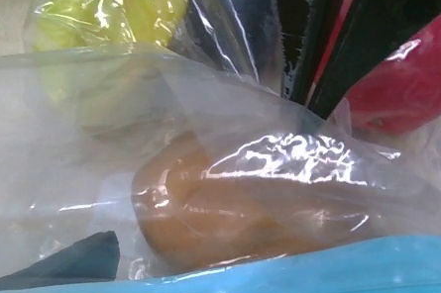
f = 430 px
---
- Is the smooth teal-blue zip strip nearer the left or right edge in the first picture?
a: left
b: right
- b
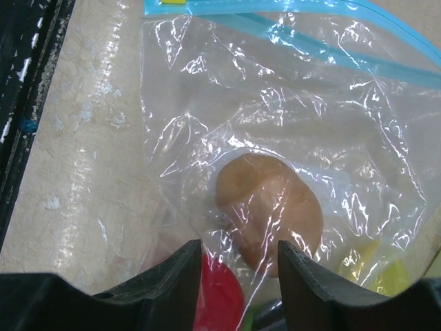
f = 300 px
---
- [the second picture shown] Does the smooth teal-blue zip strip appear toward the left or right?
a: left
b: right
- b
